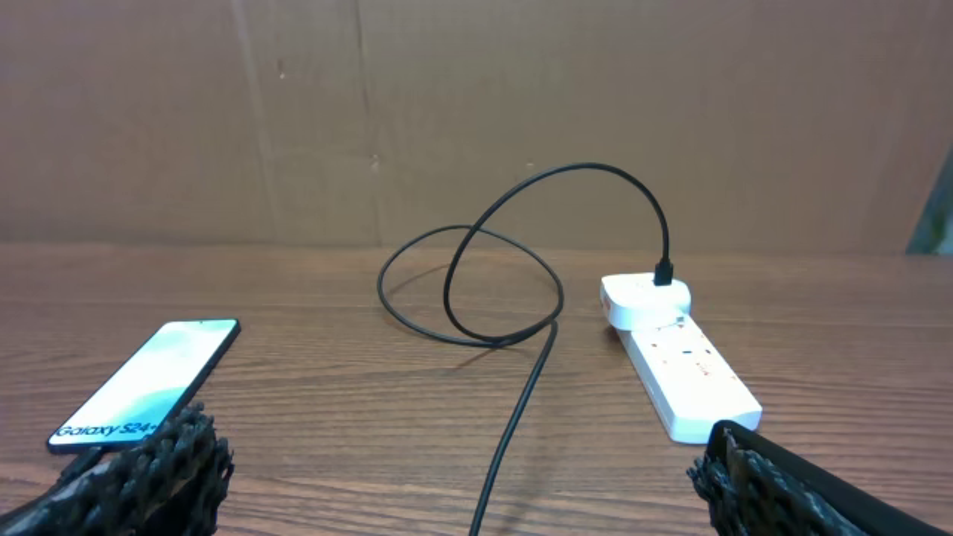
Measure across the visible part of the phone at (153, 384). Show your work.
Physical span ≈ 15.5 cm
Edges: (91, 446), (221, 318)
Apparent span = √((221 - 91)² + (446 - 318)²) = 182 px
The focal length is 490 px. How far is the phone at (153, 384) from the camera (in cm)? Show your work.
Depth = focal length × physical span / apparent span = 490 × 15.5 / 182 = 41.7 cm
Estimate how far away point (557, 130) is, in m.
0.569
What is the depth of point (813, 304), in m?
0.490
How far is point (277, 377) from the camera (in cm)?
40.4
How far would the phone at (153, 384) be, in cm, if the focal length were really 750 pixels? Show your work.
Depth = focal length × physical span / apparent span = 750 × 15.5 / 182 = 63.9 cm
